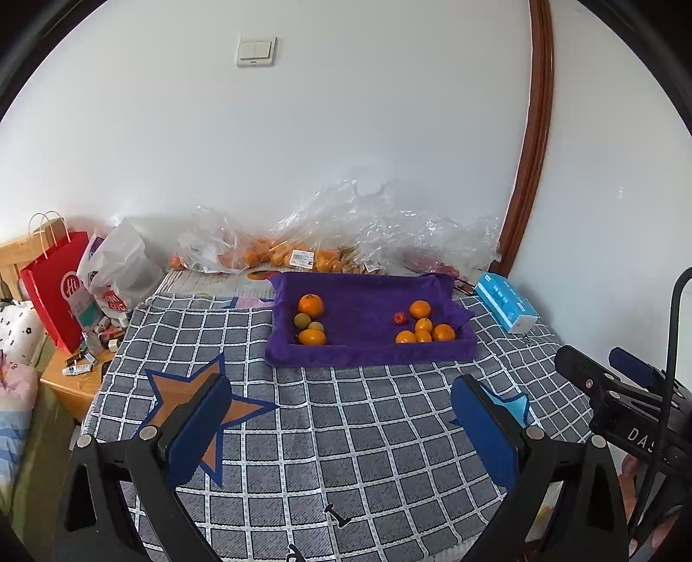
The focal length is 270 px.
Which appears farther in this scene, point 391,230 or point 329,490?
point 391,230

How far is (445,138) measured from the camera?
1.834 feet

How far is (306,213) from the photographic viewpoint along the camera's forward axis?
22.22 inches

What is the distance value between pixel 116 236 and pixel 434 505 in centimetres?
74.5

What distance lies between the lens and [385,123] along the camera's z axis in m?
0.527

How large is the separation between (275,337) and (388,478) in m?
0.234

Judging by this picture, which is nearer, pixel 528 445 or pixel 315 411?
pixel 528 445

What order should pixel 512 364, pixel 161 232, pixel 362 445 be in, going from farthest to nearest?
pixel 161 232 > pixel 512 364 > pixel 362 445

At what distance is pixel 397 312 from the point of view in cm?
50.3

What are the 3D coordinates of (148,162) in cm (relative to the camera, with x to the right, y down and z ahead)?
(-48.5, -34.8, 47.2)

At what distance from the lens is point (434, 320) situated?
0.494 metres

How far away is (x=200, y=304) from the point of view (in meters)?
0.442

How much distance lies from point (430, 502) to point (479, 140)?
802mm

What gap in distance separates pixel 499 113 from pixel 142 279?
105.7 cm

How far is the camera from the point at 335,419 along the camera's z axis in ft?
1.001

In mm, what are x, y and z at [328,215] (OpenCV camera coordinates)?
(-28, -193, 583)

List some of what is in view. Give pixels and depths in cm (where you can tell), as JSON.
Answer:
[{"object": "red paper bag", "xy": [56, 289]}, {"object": "purple tray", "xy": [372, 354], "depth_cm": 37.9}, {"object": "wall switch", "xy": [256, 51]}]

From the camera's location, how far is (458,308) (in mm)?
481
